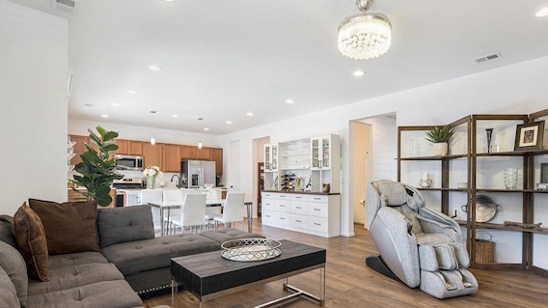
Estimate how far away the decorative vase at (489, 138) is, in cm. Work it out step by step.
Edges: (489, 128), (489, 152)
Physical size ≈ 32.2 cm
Apparent size = 152 − 128 = 24 px
Focal length ≈ 290 px
Depth = focal length × physical size ÷ apparent size = 290 × 32.2 ÷ 24 = 389.1 cm
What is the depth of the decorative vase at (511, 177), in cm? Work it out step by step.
Edges: (510, 168), (510, 189)
Physical size ≈ 27.5 cm
Apparent size = 189 − 168 = 21 px
Depth = focal length × physical size ÷ apparent size = 290 × 27.5 ÷ 21 = 379.8 cm
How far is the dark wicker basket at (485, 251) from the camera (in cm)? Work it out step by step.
Edges: (484, 239), (484, 264)
Physical size ≈ 32.1 cm
Apparent size = 264 − 239 = 25 px
Depth = focal length × physical size ÷ apparent size = 290 × 32.1 ÷ 25 = 372.4 cm
